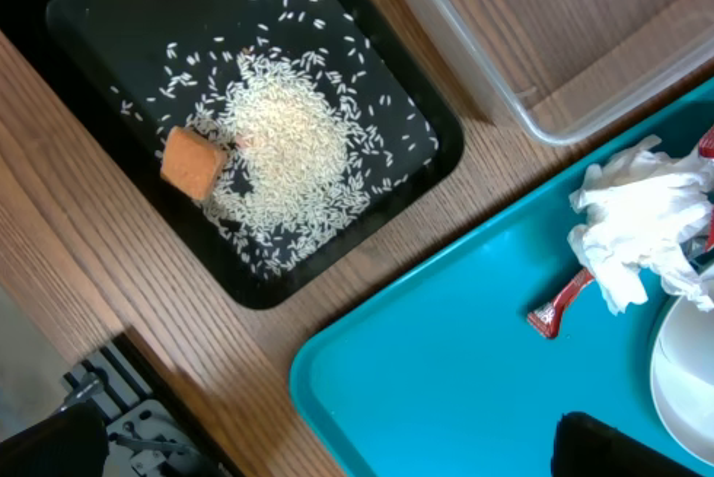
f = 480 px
As seen from the wrist camera, should the white plate at x=694, y=404 be pushed left or right so that it lines up with the gripper?
Left
After the gripper moves 5 inches in its pointing direction, are the fingertips beyond the point level with the white plate at x=694, y=404? True or false?
False
